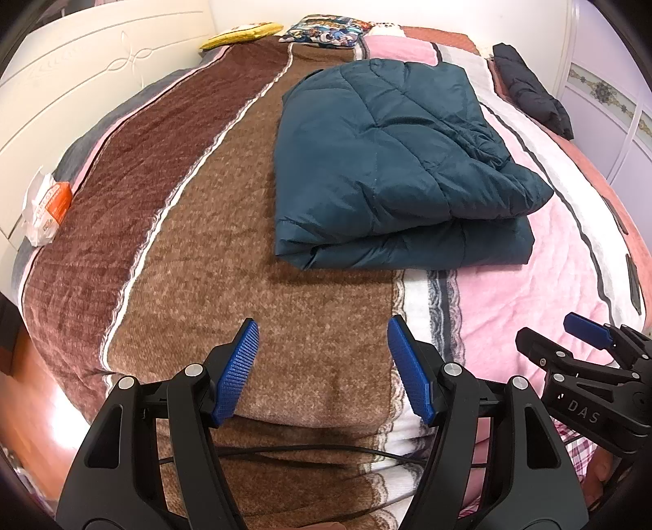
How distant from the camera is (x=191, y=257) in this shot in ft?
0.81

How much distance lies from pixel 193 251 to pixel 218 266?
40mm

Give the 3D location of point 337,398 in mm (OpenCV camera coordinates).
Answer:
(13, 111, 186)

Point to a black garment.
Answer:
[529,89]

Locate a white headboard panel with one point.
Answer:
(82, 77)

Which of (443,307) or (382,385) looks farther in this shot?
(443,307)

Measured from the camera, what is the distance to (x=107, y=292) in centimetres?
21.6

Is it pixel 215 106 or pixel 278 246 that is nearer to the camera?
pixel 278 246

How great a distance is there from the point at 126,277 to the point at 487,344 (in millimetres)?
422

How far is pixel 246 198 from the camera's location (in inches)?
11.36

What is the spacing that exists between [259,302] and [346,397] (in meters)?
0.12

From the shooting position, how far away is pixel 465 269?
273 mm

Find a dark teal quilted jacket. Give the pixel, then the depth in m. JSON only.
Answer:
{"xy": [390, 162], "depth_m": 0.189}

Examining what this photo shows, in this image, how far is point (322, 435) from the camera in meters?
0.18

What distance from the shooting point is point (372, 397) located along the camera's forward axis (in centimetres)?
18.6

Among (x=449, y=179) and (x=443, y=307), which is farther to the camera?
(x=443, y=307)

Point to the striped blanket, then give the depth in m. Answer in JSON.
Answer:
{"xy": [171, 228], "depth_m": 0.266}

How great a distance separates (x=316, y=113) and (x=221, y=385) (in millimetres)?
250

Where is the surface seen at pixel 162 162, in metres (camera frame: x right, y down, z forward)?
(-0.275, -0.176, 0.345)

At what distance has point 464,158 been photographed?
0.19 metres

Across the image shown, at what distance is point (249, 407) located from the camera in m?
0.18
